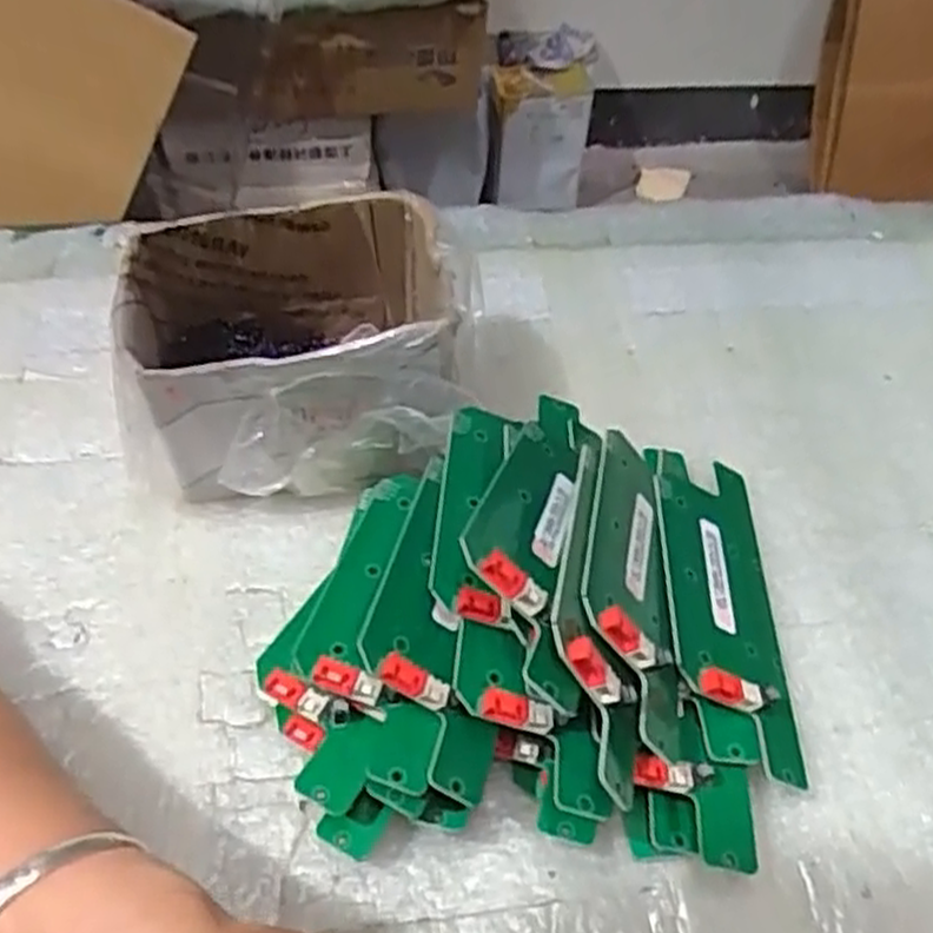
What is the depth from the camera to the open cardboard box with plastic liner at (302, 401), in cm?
37.8
